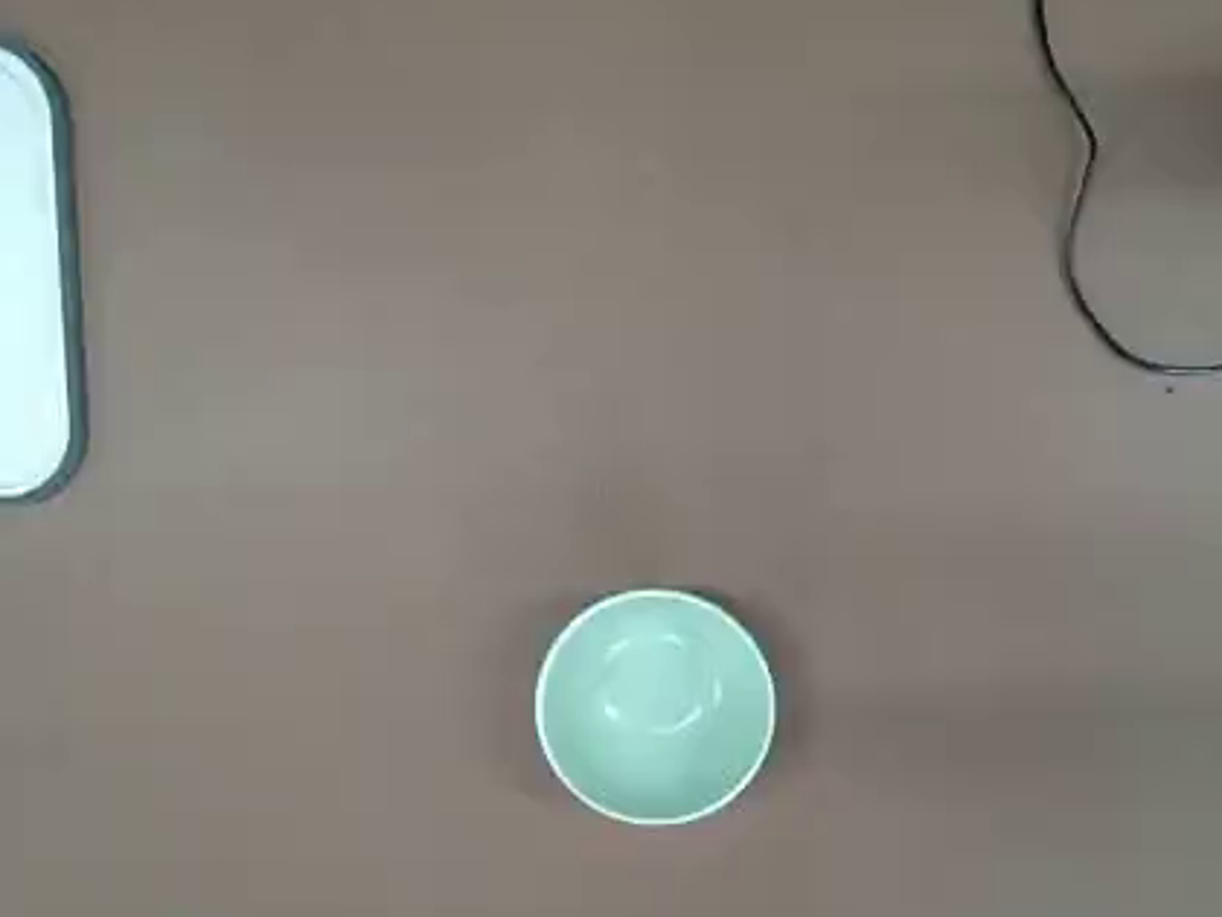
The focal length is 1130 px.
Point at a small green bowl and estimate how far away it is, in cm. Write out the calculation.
Pixel: (659, 694)
Endpoints: (536, 708), (775, 708)
Size in pixels = 775 - 536 = 239 px
Real size ~ 12.4 cm
Distance = focal length * real size / size in pixels = 1130 * 12.4 / 239 = 58.6 cm
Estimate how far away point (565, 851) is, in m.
0.635
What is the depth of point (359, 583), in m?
0.624
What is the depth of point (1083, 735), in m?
0.614
